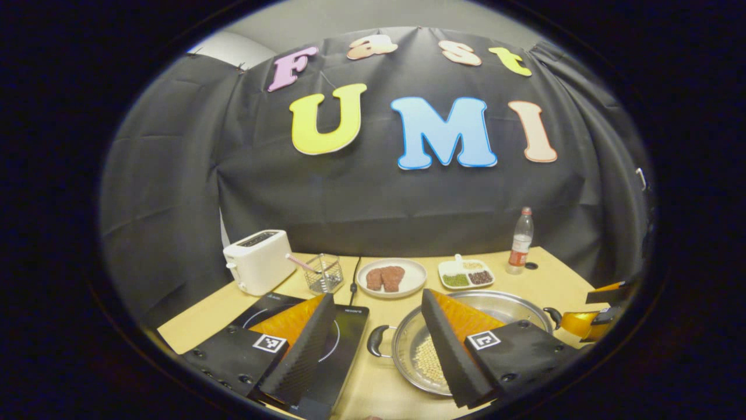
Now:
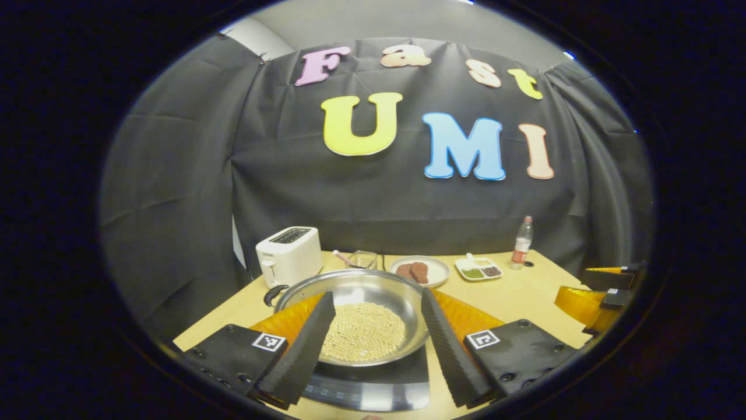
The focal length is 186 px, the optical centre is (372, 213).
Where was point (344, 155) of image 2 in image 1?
[310, 154]
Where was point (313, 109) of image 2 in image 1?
[283, 112]
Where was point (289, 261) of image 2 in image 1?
[249, 263]
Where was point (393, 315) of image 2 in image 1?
hidden
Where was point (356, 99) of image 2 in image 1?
[321, 96]
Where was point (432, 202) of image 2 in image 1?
[409, 197]
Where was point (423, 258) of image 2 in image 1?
[400, 261]
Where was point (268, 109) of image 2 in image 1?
[245, 117]
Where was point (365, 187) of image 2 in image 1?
[335, 186]
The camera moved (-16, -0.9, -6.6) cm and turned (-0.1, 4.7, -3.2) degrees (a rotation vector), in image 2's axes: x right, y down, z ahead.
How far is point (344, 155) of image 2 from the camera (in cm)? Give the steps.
Same point in image 1: (310, 154)
Lens distortion: too large to triangulate
Depth by eye ≈ 71.5 cm
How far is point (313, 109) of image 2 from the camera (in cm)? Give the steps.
Same point in image 1: (283, 112)
Lens distortion: too large to triangulate
Depth by eye ≈ 69.5 cm
